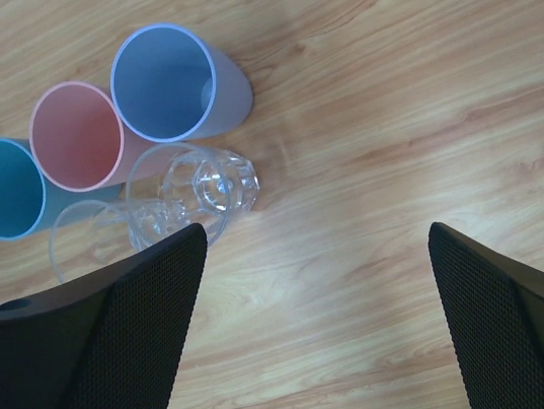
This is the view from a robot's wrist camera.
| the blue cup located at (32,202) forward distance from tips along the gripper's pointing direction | 5 inches |
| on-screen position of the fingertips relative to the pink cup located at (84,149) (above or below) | Below |
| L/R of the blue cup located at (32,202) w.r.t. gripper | Left |
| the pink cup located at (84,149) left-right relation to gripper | Left |
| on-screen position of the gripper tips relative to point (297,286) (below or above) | Above |
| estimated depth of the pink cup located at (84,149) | 13 inches |
